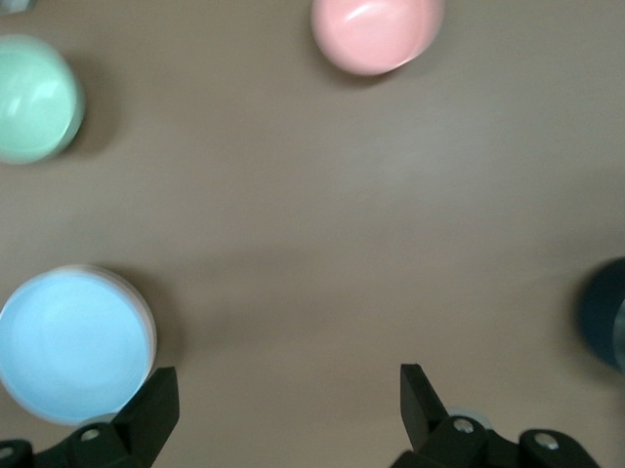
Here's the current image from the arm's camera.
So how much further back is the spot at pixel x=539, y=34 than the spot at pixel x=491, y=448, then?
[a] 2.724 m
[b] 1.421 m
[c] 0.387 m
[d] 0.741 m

[c] 0.387 m

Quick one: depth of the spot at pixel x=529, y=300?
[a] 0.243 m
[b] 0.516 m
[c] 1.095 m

[b] 0.516 m

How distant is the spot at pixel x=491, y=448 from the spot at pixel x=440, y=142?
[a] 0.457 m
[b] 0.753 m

[a] 0.457 m

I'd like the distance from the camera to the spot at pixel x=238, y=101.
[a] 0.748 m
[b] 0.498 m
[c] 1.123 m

[b] 0.498 m

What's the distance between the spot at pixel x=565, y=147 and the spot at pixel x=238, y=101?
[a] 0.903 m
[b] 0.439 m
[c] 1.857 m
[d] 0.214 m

[b] 0.439 m

